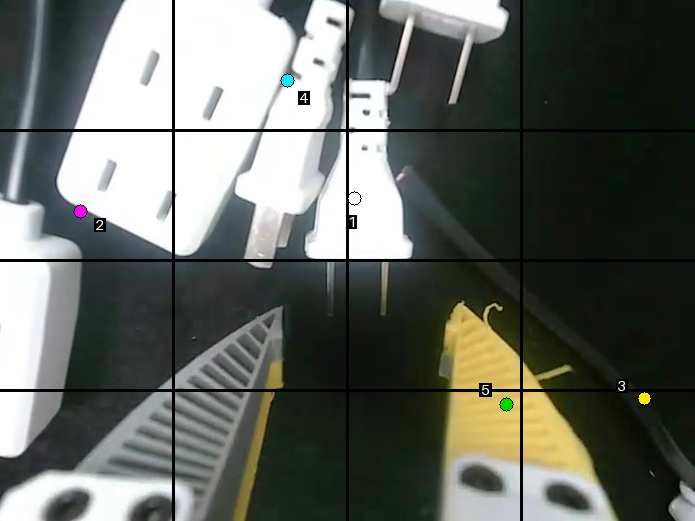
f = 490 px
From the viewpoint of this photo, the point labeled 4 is 4 in away.
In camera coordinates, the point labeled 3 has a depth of 6 in.
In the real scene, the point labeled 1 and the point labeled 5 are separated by 2 in, point to point.
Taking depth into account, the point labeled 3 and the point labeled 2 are 6 in apart.
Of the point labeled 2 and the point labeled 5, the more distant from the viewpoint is the point labeled 2.
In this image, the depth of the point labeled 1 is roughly 4 in.
